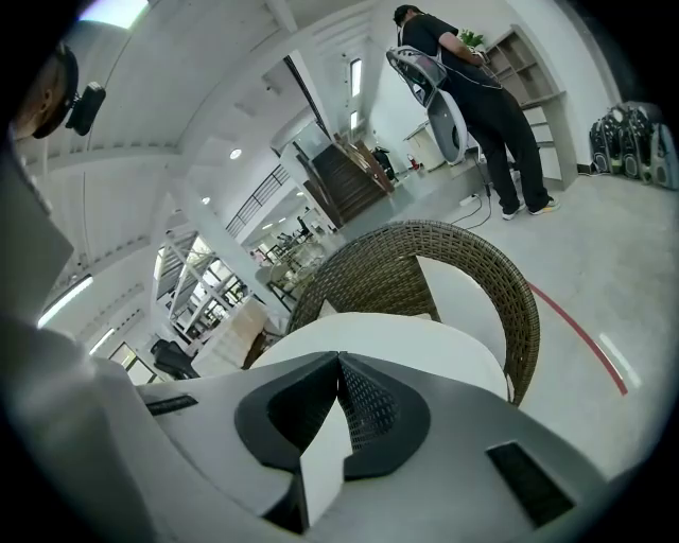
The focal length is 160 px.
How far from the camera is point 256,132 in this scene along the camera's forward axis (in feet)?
14.08

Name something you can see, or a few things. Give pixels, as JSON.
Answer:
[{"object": "cushion", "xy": [467, 308]}]

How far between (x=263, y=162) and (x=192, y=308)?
577.5cm

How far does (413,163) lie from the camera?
3193mm

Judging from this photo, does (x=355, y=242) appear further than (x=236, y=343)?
No

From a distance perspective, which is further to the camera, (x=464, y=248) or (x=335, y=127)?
(x=335, y=127)

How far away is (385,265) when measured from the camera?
35.4 centimetres

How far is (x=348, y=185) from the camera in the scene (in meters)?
3.57

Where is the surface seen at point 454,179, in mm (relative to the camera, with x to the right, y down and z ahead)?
(1161, -929, 1284)

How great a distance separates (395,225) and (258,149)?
277.83 inches

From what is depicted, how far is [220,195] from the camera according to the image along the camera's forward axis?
5.13m

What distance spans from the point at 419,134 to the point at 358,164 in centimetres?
194.3

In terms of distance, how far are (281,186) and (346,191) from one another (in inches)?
139.31

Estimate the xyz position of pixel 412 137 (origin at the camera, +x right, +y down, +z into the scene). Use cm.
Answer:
(113.1, -209.5, 193.9)

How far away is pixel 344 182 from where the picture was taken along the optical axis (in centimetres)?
368.5

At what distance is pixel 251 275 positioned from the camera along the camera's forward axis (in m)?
1.79

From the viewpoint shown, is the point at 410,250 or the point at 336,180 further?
the point at 336,180

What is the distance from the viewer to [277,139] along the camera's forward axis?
479.6cm
